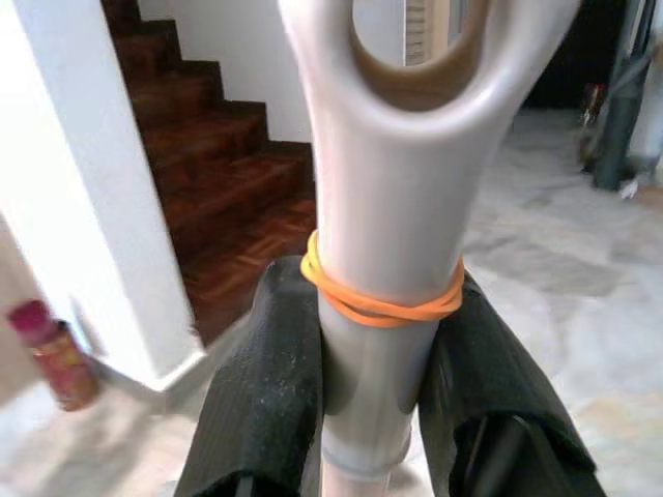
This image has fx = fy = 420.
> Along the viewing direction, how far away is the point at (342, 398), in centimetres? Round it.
8 cm
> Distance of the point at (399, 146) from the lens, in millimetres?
66 mm
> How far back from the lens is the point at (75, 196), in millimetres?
864 mm
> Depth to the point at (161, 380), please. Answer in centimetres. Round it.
110 cm
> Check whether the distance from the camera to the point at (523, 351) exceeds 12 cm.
nope
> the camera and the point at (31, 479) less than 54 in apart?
yep
